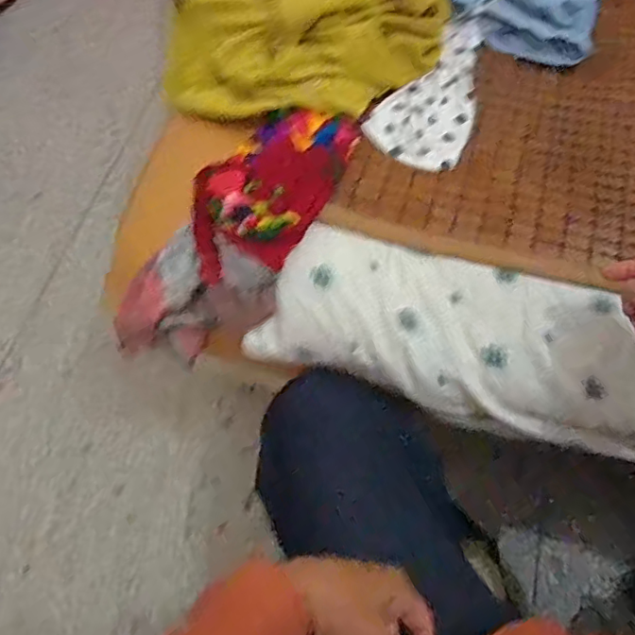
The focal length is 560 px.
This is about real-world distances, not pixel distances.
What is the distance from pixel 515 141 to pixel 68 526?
859 millimetres

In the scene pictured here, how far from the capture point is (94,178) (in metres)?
1.192

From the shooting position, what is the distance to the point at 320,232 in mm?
578

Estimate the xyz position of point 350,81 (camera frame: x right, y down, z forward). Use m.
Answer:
(0.037, -0.267, 0.602)

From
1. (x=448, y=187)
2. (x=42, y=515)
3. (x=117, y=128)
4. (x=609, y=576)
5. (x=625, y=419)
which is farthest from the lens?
(x=117, y=128)

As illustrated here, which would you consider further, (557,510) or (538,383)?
(557,510)

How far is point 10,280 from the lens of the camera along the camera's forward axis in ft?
3.759

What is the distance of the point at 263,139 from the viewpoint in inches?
24.83

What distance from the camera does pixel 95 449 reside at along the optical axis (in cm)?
99.9

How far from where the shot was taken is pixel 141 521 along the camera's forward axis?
0.957m

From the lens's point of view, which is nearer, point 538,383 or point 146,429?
point 538,383

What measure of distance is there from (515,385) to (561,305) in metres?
0.089

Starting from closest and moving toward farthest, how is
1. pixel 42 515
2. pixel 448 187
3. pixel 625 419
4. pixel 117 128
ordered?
pixel 625 419, pixel 448 187, pixel 42 515, pixel 117 128

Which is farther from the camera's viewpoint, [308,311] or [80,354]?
[80,354]

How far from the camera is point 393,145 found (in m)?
0.600

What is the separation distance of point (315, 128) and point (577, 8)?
0.345 m

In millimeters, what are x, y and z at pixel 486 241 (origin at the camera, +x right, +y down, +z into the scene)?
(172, -78, 549)

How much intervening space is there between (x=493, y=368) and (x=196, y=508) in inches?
22.97

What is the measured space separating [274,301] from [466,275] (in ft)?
0.636

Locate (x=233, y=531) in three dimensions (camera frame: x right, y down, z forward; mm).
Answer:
(-111, 301, 920)

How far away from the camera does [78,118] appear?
1236 mm

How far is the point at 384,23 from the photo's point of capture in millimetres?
572

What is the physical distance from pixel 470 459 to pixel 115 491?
1.783 feet
